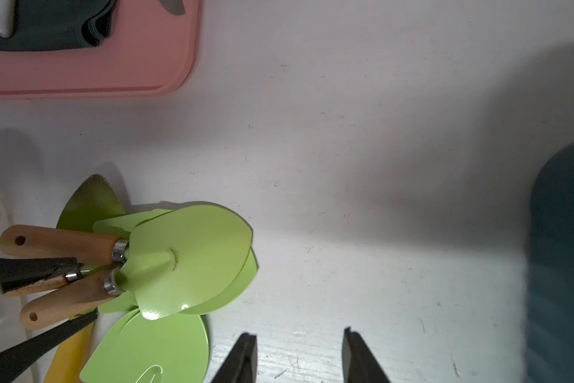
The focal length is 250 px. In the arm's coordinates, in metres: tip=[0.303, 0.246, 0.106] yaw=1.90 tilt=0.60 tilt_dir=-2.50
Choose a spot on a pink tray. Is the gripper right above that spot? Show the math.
Pink tray: at (141, 63)
Going straight down, the gripper lands at: (323, 287)
Gap right in the picture ~ -0.164 m
Gap up in the picture ~ 0.178 m
Picture right, in the arm's axes = (cos(yaw), sin(yaw)) = (cos(1.90), sin(1.90)) = (-0.323, 0.946)
Picture up, in the arm's axes = (-sin(yaw), cos(yaw)) = (-0.946, -0.323)
Move = gap right * picture right + gap up * picture up = -0.164 * (-0.323, 0.946) + 0.178 * (-0.946, -0.323) = (-0.115, -0.213) m
Goal = tip + move = (0.303, 0.246) + (-0.115, -0.213) = (0.188, 0.033) m
Length of the move = sqrt((-0.115)**2 + (-0.213)**2) = 0.242 m
Lined up (within 0.02 m)? 0.242 >= 0.02, so no
